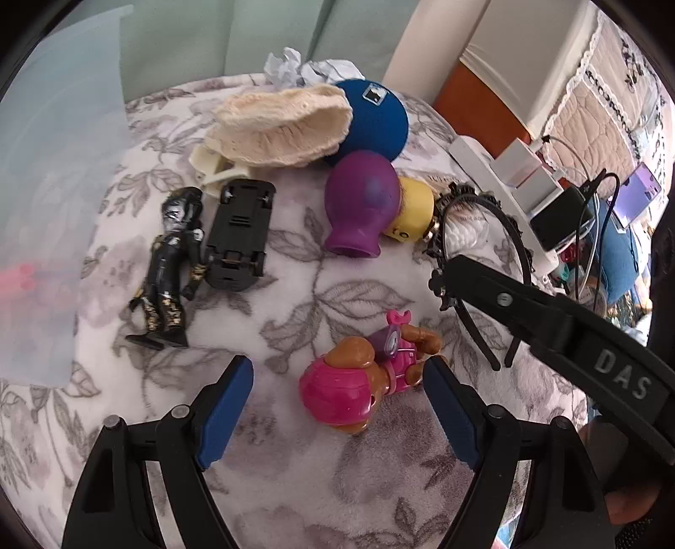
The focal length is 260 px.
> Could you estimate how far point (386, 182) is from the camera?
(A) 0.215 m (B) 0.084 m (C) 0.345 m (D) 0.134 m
D
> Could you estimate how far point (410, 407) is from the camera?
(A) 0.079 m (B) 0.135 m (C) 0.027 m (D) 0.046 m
B
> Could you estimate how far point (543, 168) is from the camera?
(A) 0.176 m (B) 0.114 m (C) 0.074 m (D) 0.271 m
A
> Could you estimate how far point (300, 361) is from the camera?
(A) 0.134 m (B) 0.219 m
A
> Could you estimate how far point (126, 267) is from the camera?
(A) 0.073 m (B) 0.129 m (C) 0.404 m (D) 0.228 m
B
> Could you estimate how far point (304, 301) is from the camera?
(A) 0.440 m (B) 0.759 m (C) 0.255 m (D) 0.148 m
D
